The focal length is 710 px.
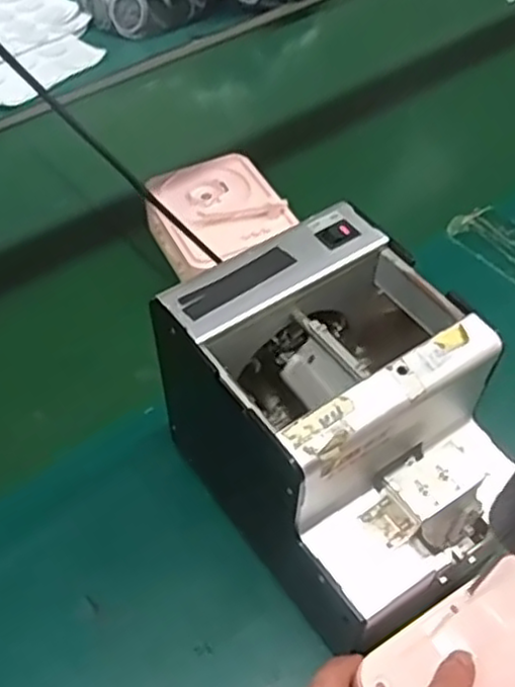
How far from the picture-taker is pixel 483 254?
1.941ft

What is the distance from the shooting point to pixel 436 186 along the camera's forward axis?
1345 millimetres

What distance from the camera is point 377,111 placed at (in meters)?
1.320

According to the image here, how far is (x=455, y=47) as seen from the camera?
47.57 inches

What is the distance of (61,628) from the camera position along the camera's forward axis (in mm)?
392

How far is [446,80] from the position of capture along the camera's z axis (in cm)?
124.3

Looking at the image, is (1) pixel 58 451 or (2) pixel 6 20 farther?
(2) pixel 6 20

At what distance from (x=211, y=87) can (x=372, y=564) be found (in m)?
0.756

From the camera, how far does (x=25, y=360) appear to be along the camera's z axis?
2.103 feet

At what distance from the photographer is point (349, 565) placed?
336 millimetres

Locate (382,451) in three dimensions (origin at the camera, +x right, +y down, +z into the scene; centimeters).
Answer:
(6.8, 6.0, 37.6)

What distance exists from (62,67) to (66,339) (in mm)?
320

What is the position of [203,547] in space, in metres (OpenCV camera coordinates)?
(-0.034, 0.129, 0.428)

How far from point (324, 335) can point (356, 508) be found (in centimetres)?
8.9

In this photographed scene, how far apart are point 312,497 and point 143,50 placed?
64.7 centimetres

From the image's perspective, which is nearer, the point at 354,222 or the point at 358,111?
the point at 354,222

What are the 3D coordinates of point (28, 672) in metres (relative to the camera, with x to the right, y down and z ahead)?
(-0.129, 0.186, 0.375)

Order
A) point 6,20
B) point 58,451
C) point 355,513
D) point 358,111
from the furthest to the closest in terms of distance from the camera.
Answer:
point 358,111
point 6,20
point 58,451
point 355,513

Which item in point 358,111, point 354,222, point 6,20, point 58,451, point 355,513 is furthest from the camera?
point 358,111

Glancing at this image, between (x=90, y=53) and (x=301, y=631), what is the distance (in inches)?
26.59

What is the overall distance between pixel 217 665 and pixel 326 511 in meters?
0.114

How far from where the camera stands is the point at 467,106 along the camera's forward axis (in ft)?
4.074
